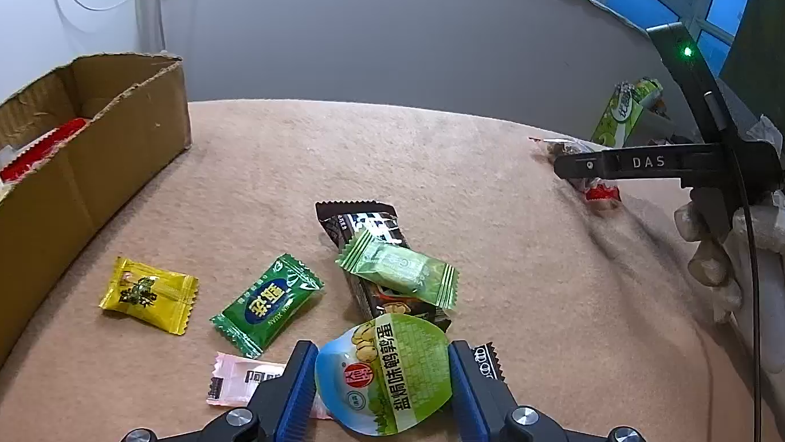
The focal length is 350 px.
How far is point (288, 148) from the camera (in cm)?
22.2
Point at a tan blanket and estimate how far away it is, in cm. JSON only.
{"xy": [561, 308], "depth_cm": 17.0}
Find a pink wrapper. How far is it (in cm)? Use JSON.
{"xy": [243, 380], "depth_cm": 11.7}
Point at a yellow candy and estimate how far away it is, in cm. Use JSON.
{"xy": [148, 294], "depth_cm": 12.7}
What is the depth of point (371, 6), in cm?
53.6
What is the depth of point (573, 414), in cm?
13.0
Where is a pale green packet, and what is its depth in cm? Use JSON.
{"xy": [398, 273], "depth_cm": 13.5}
